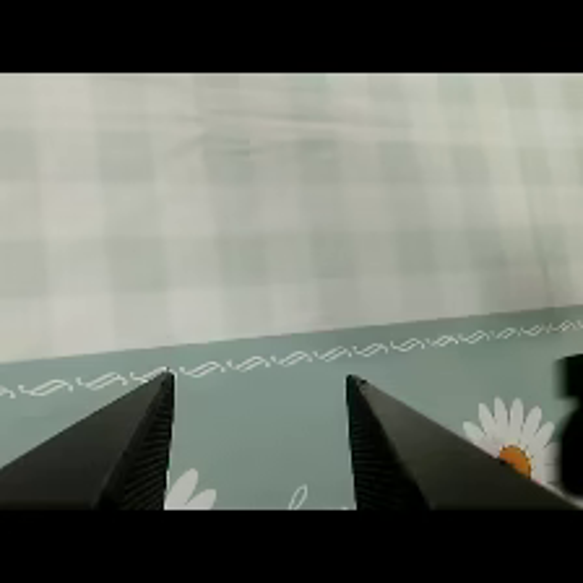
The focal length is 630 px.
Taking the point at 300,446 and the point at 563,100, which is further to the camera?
the point at 563,100

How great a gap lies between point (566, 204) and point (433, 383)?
244 mm

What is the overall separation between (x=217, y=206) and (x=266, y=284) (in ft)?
0.225

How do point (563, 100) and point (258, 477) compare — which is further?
point (563, 100)

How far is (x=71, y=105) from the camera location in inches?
17.17

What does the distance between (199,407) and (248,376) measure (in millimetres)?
43

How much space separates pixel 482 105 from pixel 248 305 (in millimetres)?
315

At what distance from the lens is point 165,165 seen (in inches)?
17.88

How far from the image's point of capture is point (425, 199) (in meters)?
0.541

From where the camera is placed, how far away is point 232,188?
0.472 metres

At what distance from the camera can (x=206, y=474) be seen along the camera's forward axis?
16.69 inches

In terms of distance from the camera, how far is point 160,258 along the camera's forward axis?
0.439 metres

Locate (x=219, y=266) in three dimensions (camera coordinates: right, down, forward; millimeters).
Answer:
(-38, -26, 456)

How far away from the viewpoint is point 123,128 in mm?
448

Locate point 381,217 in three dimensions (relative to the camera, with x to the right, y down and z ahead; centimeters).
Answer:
(9.1, -7.0, 51.9)

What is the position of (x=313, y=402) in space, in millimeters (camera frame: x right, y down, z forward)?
(31, 75, 464)

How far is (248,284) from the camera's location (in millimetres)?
462

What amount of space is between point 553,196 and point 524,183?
3.6 centimetres

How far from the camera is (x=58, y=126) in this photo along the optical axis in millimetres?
430

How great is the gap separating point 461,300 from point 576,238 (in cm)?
15.9

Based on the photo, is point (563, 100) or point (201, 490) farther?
point (563, 100)
